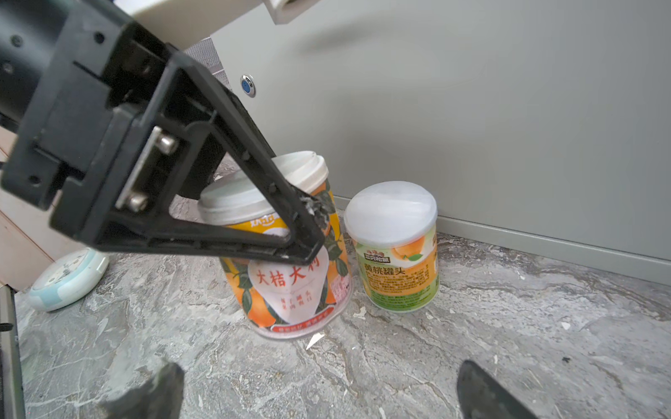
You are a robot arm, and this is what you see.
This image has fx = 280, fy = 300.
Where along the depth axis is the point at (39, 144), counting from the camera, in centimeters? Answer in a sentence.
The point at (39, 144) is at a depth of 7.8 cm.
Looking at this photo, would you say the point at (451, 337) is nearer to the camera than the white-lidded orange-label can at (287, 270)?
no
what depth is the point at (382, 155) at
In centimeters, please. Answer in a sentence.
From where the picture was taken, the point at (382, 155) is about 31.4 cm away.
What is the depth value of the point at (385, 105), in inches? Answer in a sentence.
In camera coordinates, the point at (385, 105) has a depth of 10.9 in.
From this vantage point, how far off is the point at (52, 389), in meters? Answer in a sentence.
The range from the camera to the point at (52, 389) is 0.281 m.
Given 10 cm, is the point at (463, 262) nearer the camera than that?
no
